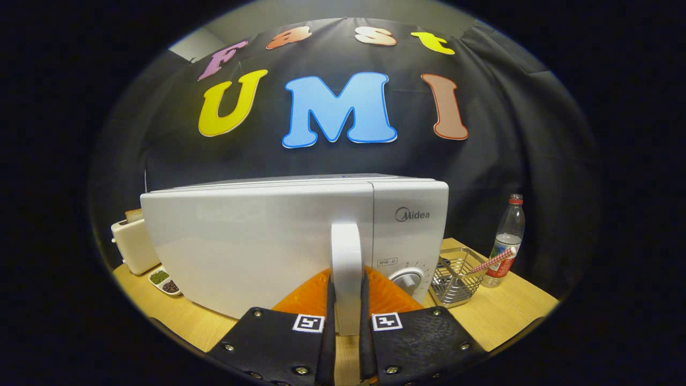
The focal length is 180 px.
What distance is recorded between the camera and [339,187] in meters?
0.12

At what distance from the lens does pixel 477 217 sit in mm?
466

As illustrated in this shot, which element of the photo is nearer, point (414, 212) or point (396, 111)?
point (414, 212)

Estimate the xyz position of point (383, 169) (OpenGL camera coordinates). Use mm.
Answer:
(99, 95, -470)

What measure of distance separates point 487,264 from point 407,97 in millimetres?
549

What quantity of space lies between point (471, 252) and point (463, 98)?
59.9cm

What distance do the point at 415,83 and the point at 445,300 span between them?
0.69m

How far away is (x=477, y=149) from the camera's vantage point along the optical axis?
44.1cm

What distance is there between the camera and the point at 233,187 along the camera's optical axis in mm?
116

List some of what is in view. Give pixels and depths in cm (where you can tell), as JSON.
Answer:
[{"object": "wire basket", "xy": [455, 279]}, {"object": "plastic bottle", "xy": [506, 241]}, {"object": "white toaster", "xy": [131, 244]}, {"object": "wooden table", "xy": [509, 316]}, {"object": "white microwave", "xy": [241, 241], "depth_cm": 11.9}, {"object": "small dish", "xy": [164, 282]}]

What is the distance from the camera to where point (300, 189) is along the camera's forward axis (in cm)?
11.8

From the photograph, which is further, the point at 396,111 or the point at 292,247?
the point at 396,111

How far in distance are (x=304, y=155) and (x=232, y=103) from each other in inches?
15.56

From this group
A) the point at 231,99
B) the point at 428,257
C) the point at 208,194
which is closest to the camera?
the point at 208,194

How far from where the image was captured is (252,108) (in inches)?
17.63

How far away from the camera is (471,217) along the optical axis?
0.47 meters

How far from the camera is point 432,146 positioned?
456 millimetres

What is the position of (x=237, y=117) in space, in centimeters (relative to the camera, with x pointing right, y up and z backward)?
(-37.2, 32.0, -44.7)
